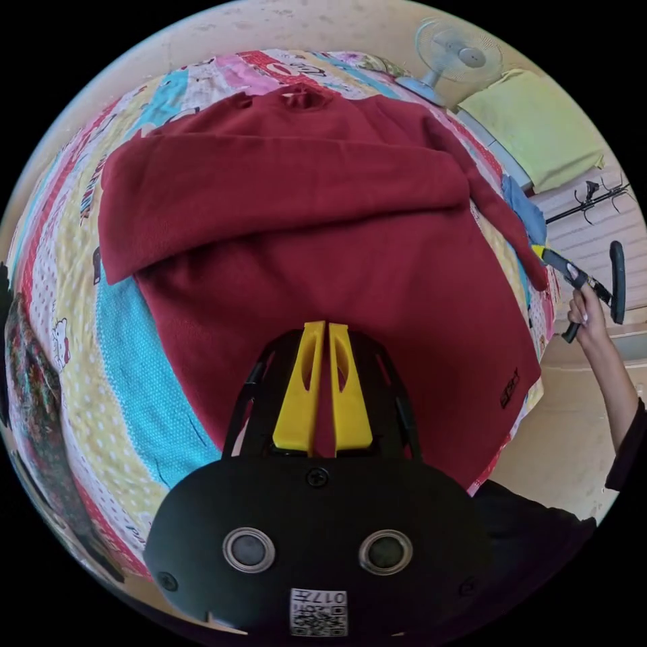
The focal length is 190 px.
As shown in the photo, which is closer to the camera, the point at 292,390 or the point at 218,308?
the point at 292,390

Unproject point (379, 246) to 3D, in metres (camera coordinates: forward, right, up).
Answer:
(0.167, 0.050, 0.080)

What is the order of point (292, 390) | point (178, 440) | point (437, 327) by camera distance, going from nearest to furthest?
point (292, 390)
point (178, 440)
point (437, 327)

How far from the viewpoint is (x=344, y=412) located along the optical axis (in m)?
0.071

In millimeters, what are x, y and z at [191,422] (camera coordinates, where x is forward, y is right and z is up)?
(110, -100, -69)

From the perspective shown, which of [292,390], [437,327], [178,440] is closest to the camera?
[292,390]

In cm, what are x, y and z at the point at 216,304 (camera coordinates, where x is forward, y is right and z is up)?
(12.5, -8.1, 1.9)

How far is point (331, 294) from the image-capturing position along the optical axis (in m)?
0.149

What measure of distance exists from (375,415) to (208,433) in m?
0.115

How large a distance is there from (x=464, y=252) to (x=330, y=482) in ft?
0.899

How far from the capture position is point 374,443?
2.45 inches

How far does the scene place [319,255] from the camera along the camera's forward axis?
153 mm

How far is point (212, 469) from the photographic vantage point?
0.044 metres

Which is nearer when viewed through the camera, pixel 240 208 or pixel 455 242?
pixel 240 208

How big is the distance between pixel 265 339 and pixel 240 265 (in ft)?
0.206

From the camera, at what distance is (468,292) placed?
18.7cm

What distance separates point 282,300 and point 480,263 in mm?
259

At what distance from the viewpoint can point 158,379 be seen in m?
0.108

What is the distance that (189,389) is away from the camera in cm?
10.7

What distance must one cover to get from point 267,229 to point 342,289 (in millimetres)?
78

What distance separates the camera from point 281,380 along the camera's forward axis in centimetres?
8.4

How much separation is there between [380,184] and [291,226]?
0.361 feet
